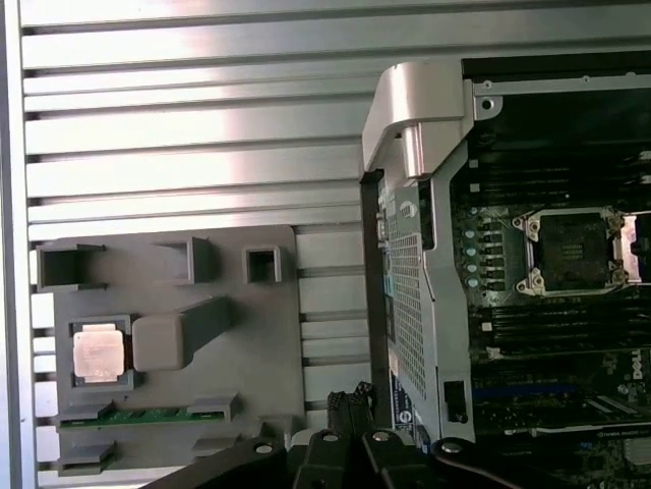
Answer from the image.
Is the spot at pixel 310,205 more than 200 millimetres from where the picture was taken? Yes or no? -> yes
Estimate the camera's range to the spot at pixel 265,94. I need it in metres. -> About 0.368 metres from the camera.
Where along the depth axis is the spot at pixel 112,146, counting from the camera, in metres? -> Its depth is about 0.368 metres.
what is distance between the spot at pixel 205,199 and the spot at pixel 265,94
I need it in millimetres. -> Just about 111 millimetres.
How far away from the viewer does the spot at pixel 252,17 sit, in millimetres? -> The camera is 371 millimetres from the spot at pixel 252,17.
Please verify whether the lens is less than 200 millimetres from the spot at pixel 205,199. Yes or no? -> no
